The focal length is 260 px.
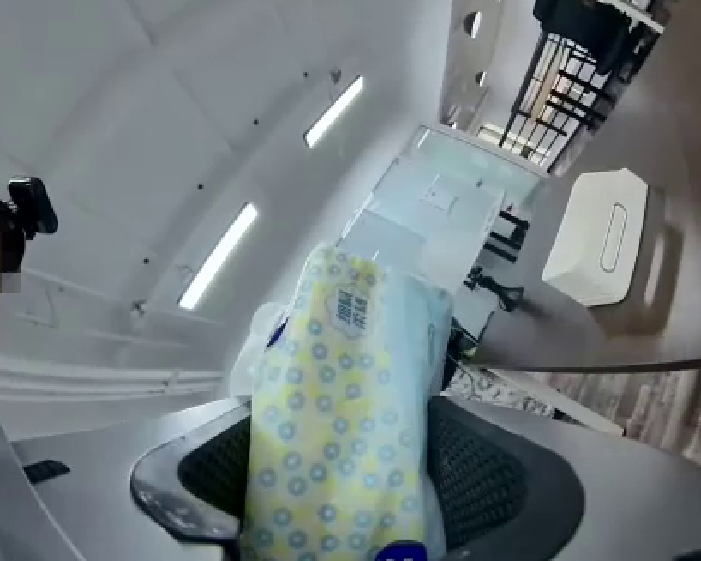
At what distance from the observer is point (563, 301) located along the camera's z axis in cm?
47.6

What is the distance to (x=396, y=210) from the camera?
3.49 metres

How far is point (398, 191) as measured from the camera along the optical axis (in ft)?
11.67

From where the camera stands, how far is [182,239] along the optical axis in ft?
8.95

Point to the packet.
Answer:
(341, 445)

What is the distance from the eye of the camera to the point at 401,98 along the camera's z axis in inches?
149.57

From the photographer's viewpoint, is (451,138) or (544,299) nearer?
(544,299)

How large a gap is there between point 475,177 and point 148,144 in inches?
160.17

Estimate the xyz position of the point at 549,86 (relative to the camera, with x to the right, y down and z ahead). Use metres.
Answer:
(2.074, -1.996, 1.898)

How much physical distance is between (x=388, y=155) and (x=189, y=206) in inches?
113.49

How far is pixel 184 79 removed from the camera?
5.897ft

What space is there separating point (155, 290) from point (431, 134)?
4514 mm

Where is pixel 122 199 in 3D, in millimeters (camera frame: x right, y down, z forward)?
(-2145, -738, 1913)

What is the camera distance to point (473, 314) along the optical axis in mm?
3029

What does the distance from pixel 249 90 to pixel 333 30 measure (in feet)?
5.34

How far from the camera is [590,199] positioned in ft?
1.16

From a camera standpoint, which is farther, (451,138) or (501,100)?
(501,100)

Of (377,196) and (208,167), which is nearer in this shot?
(208,167)
